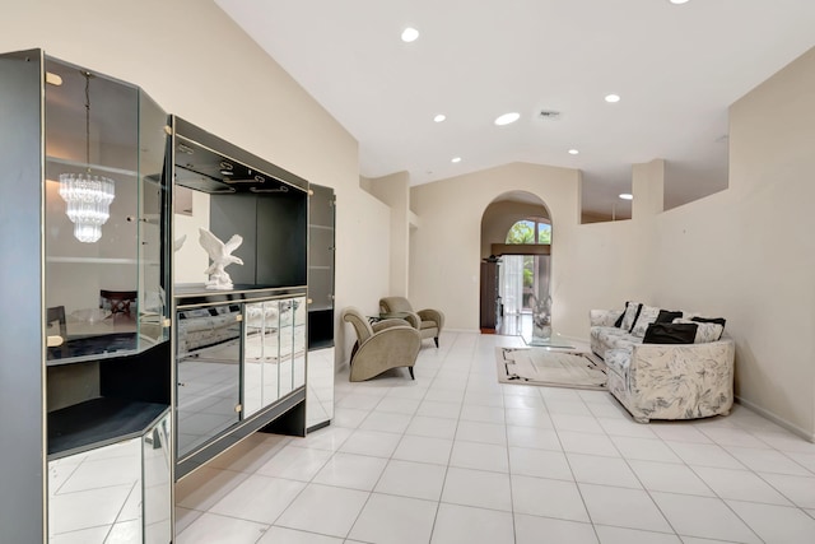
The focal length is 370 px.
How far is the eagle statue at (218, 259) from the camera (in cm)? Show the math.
Edges: (208, 229), (208, 289)
Physical span ≈ 36.8 cm
Apparent span = 289 - 229 = 60 px
Depth = focal length * physical span / apparent span = 370 * 36.8 / 60 = 226.9 cm
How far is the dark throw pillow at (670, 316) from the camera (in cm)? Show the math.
Edges: (657, 316), (682, 316)
Physical span ≈ 32.9 cm
Apparent span = 682 - 657 = 25 px
Depth = focal length * physical span / apparent span = 370 * 32.9 / 25 = 486.9 cm
